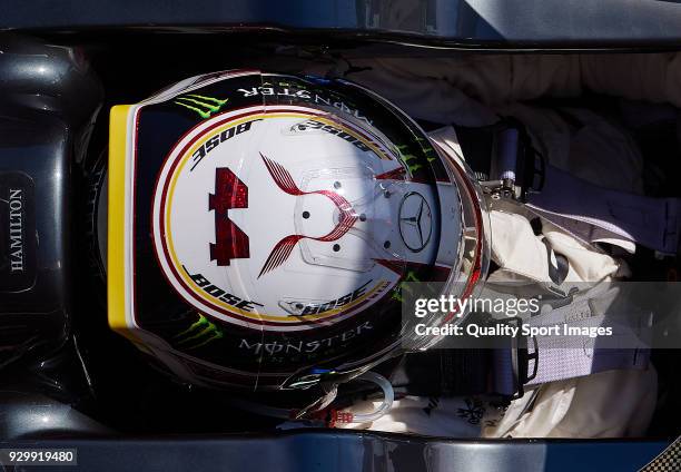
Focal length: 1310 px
What is the true length of the mercedes three-pointed star logo @ [415, 222], not its size in pixels?
~5.2 cm.

Determine the physical width of the racing helmet @ [279, 227].
~26.7 cm.

